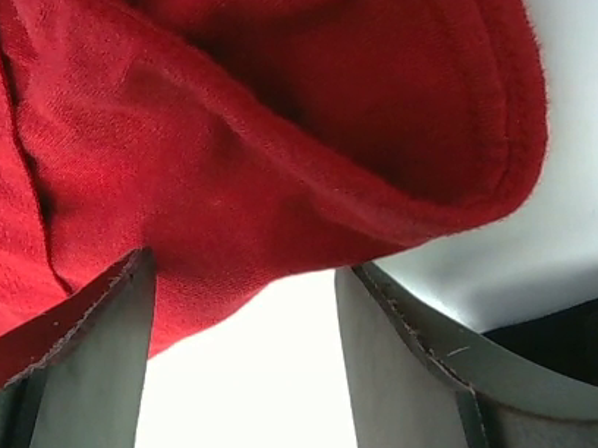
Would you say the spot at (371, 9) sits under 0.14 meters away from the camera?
yes
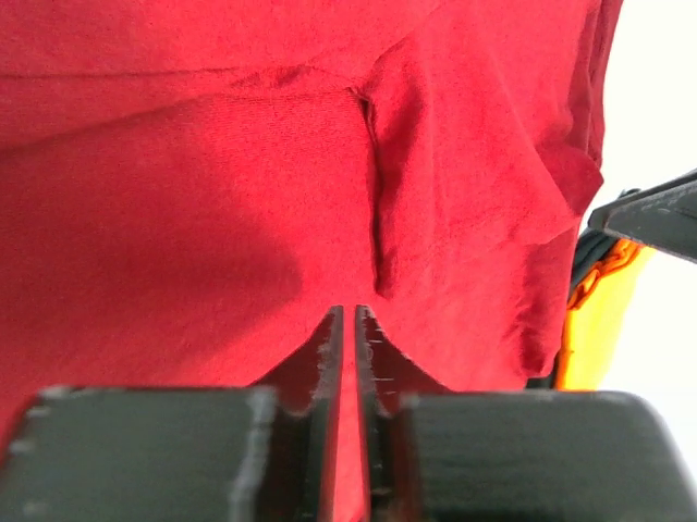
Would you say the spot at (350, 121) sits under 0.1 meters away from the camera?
no
